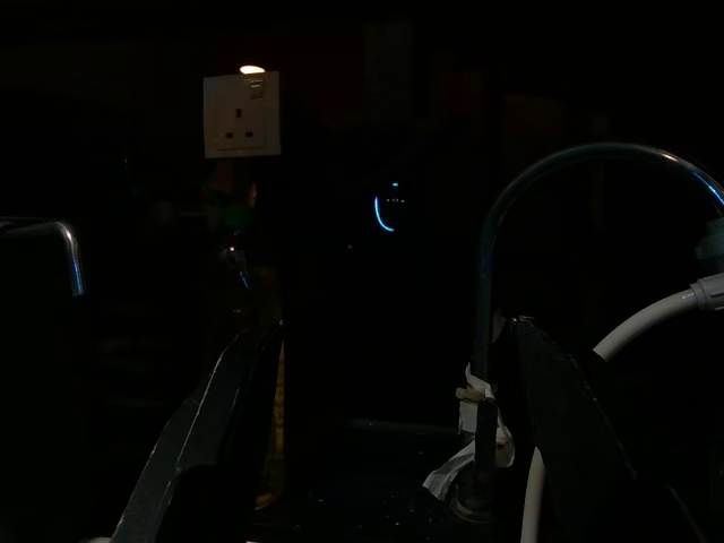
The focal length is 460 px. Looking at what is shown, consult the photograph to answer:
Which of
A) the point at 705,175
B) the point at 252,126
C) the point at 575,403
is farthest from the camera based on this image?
the point at 252,126

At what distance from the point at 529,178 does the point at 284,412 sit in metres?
0.300

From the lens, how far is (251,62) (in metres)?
0.446

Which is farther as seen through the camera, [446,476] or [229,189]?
[229,189]

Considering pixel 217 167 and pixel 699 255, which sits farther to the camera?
pixel 217 167

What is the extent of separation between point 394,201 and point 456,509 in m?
0.280

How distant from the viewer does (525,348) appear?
0.342 ft

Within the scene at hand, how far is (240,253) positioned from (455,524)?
0.296 meters

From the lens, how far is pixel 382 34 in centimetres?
43.2

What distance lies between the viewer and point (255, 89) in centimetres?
44.4

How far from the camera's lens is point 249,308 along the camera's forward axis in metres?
0.409

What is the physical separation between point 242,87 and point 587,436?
1.479 feet

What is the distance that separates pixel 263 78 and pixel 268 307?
22.3cm

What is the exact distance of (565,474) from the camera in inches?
3.30

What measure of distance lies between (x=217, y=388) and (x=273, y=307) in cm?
34.6

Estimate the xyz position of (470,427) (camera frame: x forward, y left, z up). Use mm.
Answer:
(380, -87, -136)

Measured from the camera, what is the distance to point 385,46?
17.04 inches

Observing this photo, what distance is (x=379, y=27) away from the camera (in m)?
0.432

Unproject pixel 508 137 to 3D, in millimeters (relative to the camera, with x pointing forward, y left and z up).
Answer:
(425, -133, 119)

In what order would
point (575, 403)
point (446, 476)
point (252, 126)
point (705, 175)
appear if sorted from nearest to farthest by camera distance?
point (575, 403) → point (705, 175) → point (446, 476) → point (252, 126)

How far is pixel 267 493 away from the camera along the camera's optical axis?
41.1 centimetres

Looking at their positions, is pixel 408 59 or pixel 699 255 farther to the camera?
pixel 408 59

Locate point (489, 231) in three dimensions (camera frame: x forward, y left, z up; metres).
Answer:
(0.350, -0.095, 0.025)
